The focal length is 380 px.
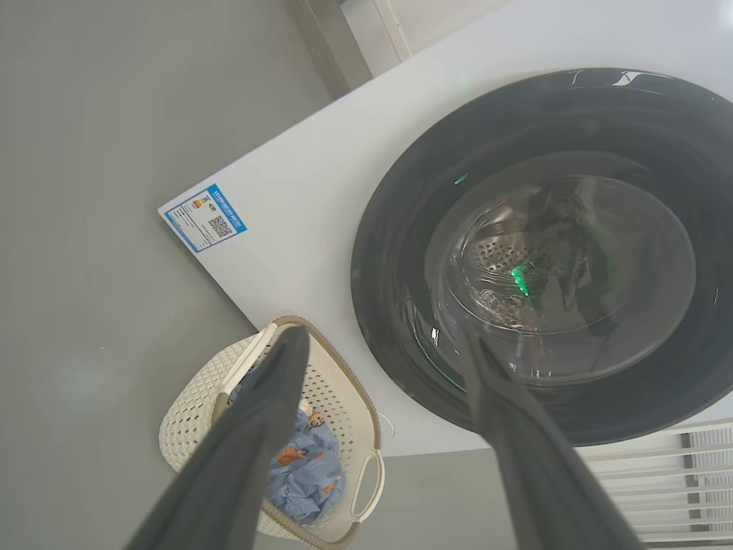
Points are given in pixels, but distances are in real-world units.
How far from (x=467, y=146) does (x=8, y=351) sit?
46.5cm

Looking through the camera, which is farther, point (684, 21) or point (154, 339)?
point (154, 339)

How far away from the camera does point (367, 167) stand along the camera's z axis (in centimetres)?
40.1

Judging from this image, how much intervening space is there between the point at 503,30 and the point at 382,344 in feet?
1.21

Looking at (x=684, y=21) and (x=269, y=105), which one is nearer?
(x=684, y=21)

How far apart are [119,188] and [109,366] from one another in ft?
0.74

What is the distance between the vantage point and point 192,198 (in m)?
0.48

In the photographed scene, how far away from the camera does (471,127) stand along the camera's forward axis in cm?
33.0

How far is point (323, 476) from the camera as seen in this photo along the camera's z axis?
0.51 metres

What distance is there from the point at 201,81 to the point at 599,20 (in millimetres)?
638

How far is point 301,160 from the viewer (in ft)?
1.36

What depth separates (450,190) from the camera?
0.38m

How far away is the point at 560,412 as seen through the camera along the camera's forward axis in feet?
1.62

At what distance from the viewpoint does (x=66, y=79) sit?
47.4 cm

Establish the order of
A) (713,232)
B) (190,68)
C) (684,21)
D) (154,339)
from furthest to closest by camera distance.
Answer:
(190,68)
(154,339)
(713,232)
(684,21)

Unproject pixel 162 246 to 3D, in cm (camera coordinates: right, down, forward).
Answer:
(-27.6, -3.8, 52.7)

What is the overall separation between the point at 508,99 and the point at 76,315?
1.581 ft

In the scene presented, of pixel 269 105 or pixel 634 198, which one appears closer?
pixel 634 198

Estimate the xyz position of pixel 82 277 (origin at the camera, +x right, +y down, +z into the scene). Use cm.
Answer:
(-31.3, 0.3, 43.1)

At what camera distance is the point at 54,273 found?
0.41m

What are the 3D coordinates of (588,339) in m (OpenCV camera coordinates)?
(0.296, 0.088, 0.483)

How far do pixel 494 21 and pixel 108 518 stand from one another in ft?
1.94

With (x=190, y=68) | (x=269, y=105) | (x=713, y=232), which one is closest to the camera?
(x=713, y=232)
